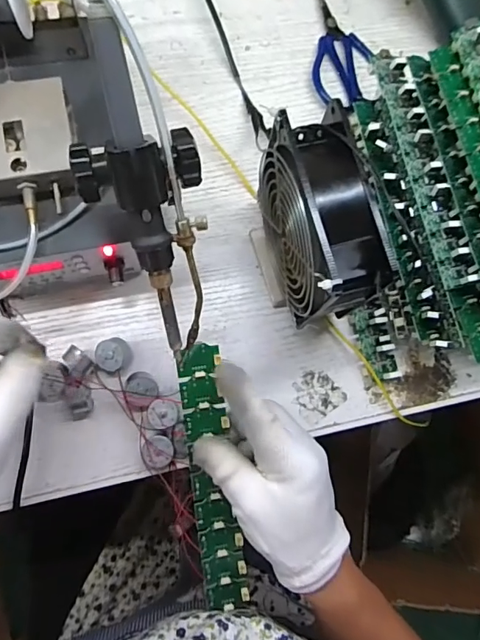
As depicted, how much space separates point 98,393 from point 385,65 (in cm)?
34.1

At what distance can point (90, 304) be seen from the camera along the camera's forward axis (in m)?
0.373

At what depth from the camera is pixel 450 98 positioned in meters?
0.353

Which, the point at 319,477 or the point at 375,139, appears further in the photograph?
the point at 375,139

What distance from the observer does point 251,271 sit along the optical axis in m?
0.392

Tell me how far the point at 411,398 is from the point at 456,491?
68.3cm

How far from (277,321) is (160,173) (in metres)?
0.179

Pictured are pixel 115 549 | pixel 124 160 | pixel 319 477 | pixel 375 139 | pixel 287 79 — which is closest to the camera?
pixel 124 160

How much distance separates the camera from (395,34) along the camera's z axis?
1.480 feet

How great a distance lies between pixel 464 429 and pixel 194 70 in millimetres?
832

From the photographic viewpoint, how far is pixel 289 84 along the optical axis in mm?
430

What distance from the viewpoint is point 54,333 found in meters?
0.361

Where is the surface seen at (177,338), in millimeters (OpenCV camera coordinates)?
(-39, 12, 288)

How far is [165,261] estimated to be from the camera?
0.864ft

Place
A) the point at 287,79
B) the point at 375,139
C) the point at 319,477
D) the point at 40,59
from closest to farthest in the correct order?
1. the point at 319,477
2. the point at 40,59
3. the point at 375,139
4. the point at 287,79

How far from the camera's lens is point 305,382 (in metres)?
0.377

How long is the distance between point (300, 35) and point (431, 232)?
23.6cm

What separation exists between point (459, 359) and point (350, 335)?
0.096 metres

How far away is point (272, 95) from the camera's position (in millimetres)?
427

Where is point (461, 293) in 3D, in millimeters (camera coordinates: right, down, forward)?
(169, -20, 355)

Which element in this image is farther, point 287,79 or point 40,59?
point 287,79

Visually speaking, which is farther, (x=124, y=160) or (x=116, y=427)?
(x=116, y=427)

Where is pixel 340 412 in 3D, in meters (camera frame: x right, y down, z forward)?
(0.081, 0.075, 0.374)
